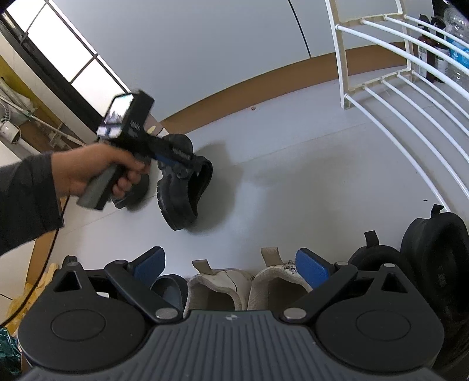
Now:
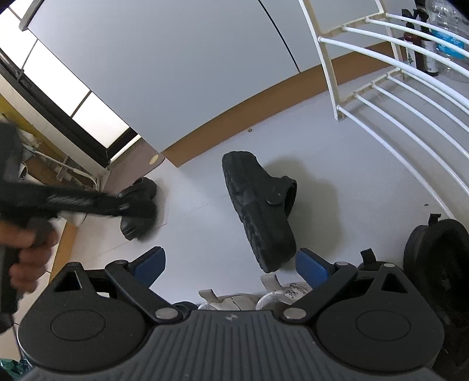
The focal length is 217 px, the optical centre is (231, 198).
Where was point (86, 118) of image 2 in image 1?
[85, 85]
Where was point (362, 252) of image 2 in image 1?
[366, 233]
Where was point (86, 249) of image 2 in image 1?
[72, 217]
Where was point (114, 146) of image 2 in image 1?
hidden
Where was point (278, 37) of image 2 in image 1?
[294, 20]
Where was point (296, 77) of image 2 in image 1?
[306, 62]
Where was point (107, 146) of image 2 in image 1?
[103, 115]
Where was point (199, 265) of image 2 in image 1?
[189, 238]
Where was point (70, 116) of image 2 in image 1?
[70, 82]
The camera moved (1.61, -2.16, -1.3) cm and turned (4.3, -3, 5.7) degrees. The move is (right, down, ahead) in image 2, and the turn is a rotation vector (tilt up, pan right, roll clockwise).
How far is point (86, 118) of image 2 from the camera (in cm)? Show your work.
In image 1: (85, 85)
Lens distortion: too large to triangulate
Depth by eye ≈ 103.6 cm
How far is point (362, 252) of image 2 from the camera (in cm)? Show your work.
In image 1: (366, 233)
Lens distortion: too large to triangulate
Depth by eye ≈ 20.3 cm
